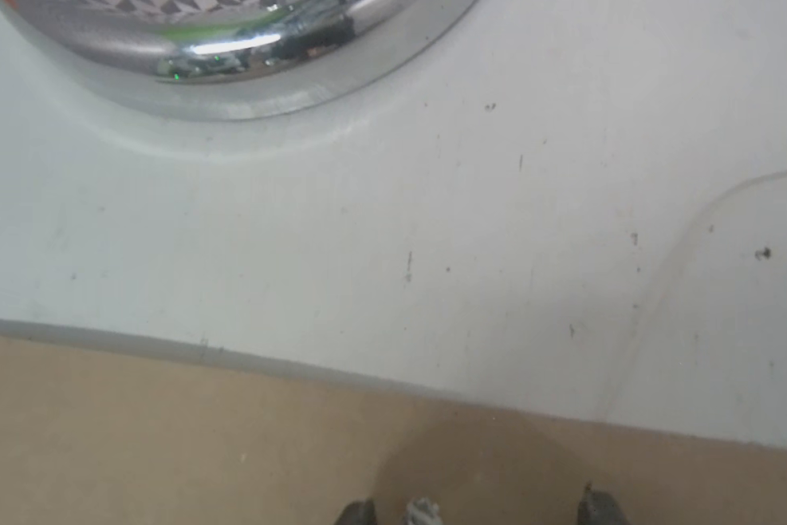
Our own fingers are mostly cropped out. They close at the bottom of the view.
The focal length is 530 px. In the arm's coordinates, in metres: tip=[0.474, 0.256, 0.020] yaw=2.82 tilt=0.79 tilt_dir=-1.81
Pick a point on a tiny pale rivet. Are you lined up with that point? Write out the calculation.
Tiny pale rivet: at (422, 519)
Where the gripper would land if lowered straight down: (462, 513)
Offset right in the picture ≈ -0.007 m
Offset up in the picture ≈ 0.000 m
Picture right, in the arm's axes = (cos(yaw), sin(yaw)) = (cos(2.82), sin(2.82)) = (-0.949, 0.316)
Picture up, in the arm's axes = (-sin(yaw), cos(yaw)) = (-0.316, -0.949)
Move = offset right × picture right + offset up × picture up = -0.007 × (-0.949, 0.316) + 0.000 × (-0.316, -0.949) = (0.007, -0.002) m
Goal = tip + move = (0.474, 0.256) + (0.007, -0.002) = (0.481, 0.254) m
Length of the move = √(0.007² + (-0.002)²) = 0.007 m
Lined up (within 0.02 m)? 0.007 < 0.02, so yes
